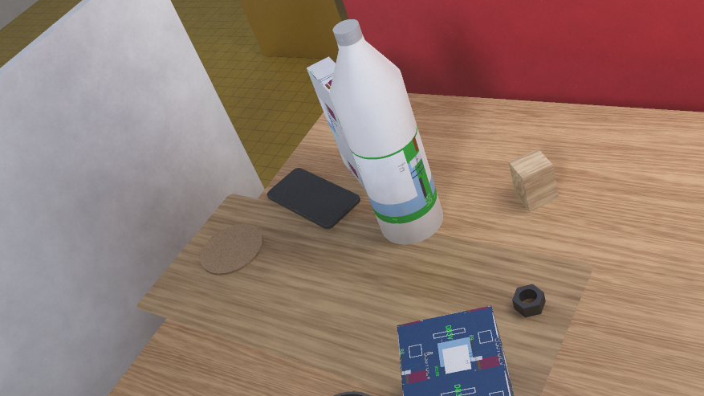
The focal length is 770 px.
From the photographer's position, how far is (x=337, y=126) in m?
1.077

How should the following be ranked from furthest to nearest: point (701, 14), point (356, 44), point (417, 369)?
point (701, 14) → point (356, 44) → point (417, 369)

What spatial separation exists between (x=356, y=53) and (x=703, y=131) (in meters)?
0.492

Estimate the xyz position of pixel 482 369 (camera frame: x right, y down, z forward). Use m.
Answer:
(0.124, 0.163, 0.729)

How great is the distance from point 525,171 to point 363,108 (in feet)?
0.781

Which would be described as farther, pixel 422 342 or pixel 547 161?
pixel 547 161

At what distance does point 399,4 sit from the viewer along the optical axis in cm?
128.4

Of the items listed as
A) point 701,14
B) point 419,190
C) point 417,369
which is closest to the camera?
point 417,369

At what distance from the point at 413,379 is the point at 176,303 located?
0.448 meters

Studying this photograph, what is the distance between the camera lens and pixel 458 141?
1.146 metres

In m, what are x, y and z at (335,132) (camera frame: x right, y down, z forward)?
(-0.025, -0.096, 1.119)

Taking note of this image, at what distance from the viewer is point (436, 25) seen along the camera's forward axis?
127.9 cm

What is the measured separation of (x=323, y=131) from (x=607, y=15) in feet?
1.554

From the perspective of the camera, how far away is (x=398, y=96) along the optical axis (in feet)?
2.905

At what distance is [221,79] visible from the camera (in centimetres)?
279.1

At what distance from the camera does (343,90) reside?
87.6cm

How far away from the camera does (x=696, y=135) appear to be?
39.83 inches

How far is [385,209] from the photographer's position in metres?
0.984

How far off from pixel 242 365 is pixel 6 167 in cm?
51.8

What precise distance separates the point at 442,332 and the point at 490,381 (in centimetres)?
7.8

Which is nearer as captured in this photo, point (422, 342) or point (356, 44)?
point (422, 342)

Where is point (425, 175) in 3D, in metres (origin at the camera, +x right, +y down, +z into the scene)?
(0.094, -0.029, 0.971)

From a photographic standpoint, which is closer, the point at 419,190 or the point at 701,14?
the point at 419,190
